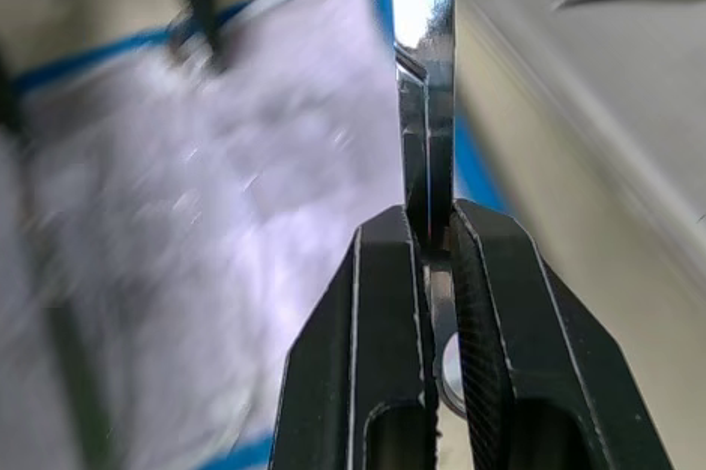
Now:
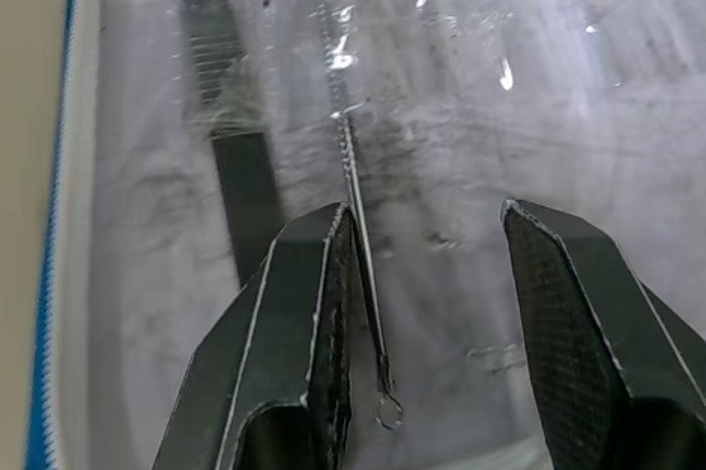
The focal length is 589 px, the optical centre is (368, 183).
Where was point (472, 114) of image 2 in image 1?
[184, 259]
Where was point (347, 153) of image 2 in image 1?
[117, 299]
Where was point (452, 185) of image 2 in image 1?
[175, 304]
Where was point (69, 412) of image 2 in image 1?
out of view
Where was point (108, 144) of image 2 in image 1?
out of view
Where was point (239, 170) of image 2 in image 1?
[60, 323]
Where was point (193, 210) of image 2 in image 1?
[37, 351]
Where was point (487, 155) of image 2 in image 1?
[193, 282]
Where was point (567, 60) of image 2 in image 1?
[237, 212]
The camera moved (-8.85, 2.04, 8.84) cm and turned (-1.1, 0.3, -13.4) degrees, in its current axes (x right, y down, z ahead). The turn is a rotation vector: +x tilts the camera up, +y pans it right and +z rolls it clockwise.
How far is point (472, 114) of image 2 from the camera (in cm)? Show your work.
Same point in image 1: (184, 259)
Lens distortion: small
Corrected for the turn = (184, 259) rotated by (1.1, -0.3, 13.4) degrees = (170, 203)
Parallax in x = 170 - 472 = -302 px
Pixels from centre = 170 - 368 = -198 px
Depth = (focal length × move right - pixels from centre × move ahead) / parallax = (589 × (-8.85) - (-198) × 8.84) / (-302) = (-5212.65 - (-1750.32)) / (-302) = -3462.33 / (-302) = 11.5 cm
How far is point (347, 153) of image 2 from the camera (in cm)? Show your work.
Same point in image 1: (117, 299)
Lens distortion: small
Corrected for the turn = (117, 299) rotated by (1.1, -0.3, 13.4) degrees = (95, 226)
Parallax in x = 95 - 347 = -252 px
Pixels from centre = 95 - 368 = -273 px
Depth = (focal length × move right - pixels from centre × move ahead) / parallax = (589 × (-8.85) - (-273) × 8.84) / (-252) = (-5212.65 - (-2413.32)) / (-252) = -2799.33 / (-252) = 11.1 cm
